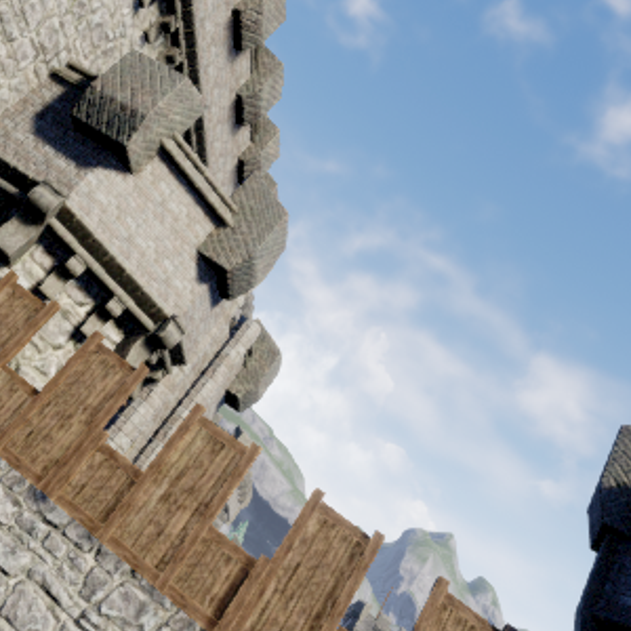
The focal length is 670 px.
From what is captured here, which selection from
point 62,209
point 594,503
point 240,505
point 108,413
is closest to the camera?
point 108,413

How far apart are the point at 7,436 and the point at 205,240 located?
512cm

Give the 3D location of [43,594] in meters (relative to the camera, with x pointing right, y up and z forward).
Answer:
(-3.55, -3.48, 9.01)

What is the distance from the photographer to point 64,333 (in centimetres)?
1183

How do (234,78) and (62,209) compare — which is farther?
(234,78)

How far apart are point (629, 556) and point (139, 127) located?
34.4 feet

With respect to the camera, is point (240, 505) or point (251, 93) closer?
point (251, 93)

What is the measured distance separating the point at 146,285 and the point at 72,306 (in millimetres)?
1354

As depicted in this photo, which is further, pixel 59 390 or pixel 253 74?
pixel 253 74

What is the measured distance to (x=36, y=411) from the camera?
9959mm

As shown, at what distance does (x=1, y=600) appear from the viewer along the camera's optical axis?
29.3 feet

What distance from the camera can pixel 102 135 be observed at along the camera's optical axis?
11.3 metres

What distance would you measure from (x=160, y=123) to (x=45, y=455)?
5908 millimetres

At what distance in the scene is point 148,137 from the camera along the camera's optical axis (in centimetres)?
1160

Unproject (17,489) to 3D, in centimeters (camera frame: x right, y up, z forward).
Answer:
(-418, -233, 950)

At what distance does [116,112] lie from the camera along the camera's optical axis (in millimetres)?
11272

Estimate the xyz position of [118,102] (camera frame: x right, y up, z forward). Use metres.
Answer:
(-3.53, 3.83, 11.29)

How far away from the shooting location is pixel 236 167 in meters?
21.7

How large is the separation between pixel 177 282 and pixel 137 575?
5.30 metres

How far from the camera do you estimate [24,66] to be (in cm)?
1152

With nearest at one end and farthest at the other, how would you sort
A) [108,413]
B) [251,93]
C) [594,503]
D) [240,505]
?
[108,413], [594,503], [251,93], [240,505]

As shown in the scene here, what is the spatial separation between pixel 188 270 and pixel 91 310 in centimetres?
195

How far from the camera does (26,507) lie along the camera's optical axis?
941cm
